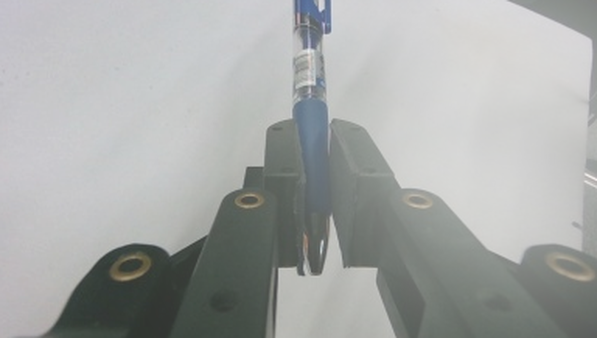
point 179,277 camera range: 0.068 m
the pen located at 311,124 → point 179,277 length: 0.057 m
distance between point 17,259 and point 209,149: 0.102 m
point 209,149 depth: 0.194 m
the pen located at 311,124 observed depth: 0.102 m
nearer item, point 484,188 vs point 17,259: point 17,259
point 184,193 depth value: 0.177 m
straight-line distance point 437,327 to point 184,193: 0.149 m
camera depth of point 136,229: 0.163 m
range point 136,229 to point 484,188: 0.200 m
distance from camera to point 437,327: 0.055 m
